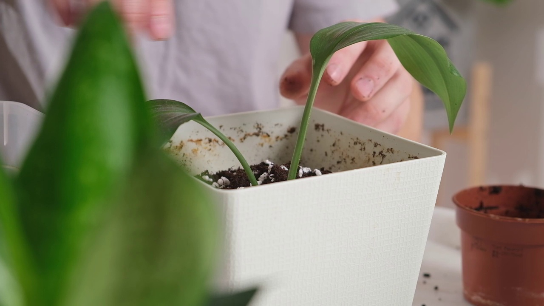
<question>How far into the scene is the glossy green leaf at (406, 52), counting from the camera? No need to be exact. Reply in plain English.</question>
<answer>The z-distance from the camera to the glossy green leaf at (406, 52) is 44 centimeters.</answer>
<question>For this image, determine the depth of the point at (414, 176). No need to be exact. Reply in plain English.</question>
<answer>Measured from the camera, the point at (414, 176) is 39 centimeters away.</answer>
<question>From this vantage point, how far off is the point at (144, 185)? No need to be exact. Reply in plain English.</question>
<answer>The camera is separated from the point at (144, 185) by 22 centimeters.</answer>
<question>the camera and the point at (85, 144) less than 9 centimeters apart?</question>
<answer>no</answer>
